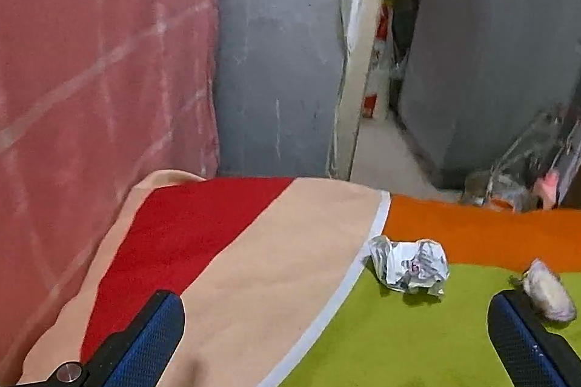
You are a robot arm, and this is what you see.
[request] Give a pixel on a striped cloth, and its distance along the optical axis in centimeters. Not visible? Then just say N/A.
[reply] (360, 385), 16.2 centimetres
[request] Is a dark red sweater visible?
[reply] no
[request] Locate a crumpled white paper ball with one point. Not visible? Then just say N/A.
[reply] (410, 266)
